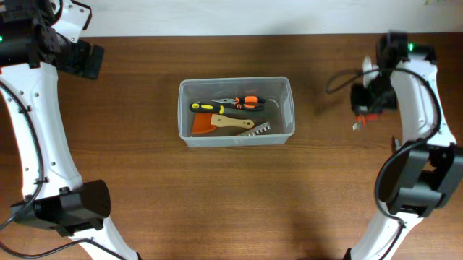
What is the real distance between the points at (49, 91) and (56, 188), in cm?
13.2
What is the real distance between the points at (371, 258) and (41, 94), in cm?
63.1
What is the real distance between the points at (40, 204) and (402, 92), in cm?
61.5
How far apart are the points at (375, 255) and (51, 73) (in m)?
0.634
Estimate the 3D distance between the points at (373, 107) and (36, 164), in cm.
67.6
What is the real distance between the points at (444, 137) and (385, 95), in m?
0.238
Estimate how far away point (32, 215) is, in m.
0.431
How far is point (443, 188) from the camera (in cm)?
50.4
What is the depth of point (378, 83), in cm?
69.6
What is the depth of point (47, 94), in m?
0.444
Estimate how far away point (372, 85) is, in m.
0.720
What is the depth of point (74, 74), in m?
0.613
